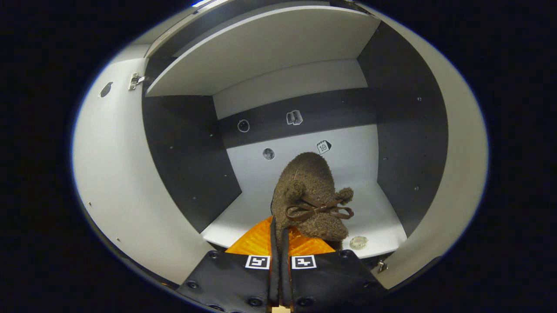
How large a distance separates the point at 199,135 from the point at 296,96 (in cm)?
31.1

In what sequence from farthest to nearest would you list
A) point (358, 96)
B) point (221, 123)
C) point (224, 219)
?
point (221, 123)
point (224, 219)
point (358, 96)

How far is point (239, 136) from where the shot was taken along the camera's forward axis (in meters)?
0.43

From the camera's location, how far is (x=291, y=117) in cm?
37.2

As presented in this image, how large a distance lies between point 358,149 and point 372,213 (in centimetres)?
20.5

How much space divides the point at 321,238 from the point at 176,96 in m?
0.47

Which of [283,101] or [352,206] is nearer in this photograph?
[352,206]

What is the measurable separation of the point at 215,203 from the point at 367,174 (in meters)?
0.49

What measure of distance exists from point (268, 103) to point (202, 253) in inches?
20.86

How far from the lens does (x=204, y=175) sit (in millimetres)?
366

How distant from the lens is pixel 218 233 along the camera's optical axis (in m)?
0.30

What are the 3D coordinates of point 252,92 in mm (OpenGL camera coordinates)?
(-81, 233, -372)

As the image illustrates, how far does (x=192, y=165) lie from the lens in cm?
33.2

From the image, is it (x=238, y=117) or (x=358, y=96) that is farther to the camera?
(x=238, y=117)

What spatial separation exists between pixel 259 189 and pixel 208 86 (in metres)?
0.44

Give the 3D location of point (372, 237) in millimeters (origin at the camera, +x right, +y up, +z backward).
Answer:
(181, -170, -182)

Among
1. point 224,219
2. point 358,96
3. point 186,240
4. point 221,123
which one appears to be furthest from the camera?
point 221,123

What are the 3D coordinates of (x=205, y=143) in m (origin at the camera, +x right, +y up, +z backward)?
(-0.230, 0.058, -0.386)

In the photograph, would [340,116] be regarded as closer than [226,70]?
No

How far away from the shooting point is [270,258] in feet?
0.22

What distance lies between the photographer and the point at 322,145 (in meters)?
0.38

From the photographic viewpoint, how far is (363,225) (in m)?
0.22

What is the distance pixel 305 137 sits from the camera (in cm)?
38.2
